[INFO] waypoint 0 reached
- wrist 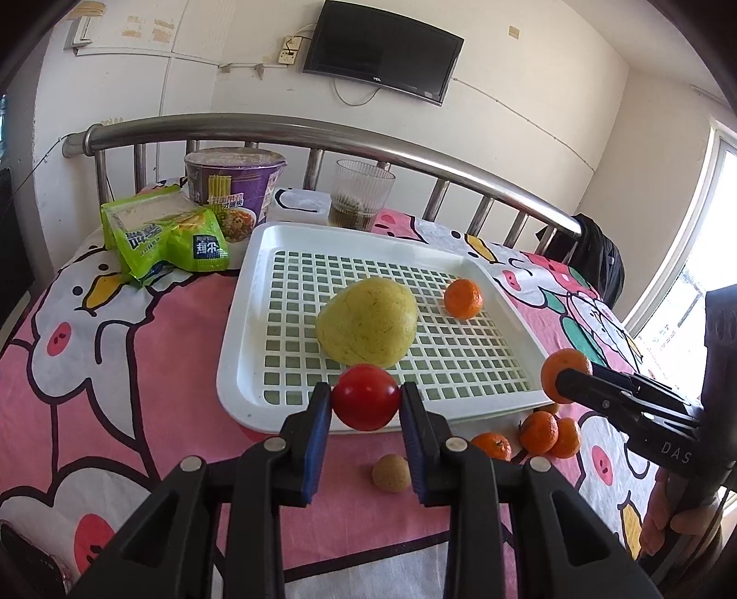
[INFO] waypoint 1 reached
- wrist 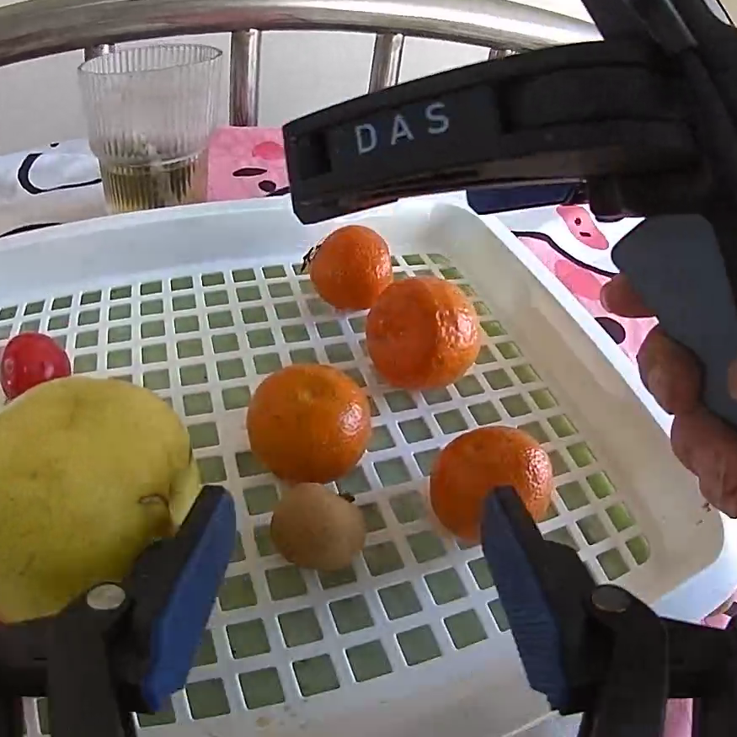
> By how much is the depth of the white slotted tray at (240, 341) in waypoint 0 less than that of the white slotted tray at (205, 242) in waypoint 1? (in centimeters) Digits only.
7.3
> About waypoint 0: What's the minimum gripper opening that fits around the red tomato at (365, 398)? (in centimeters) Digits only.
2.8
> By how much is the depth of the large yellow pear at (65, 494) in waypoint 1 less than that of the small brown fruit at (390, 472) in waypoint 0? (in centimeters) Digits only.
6.8
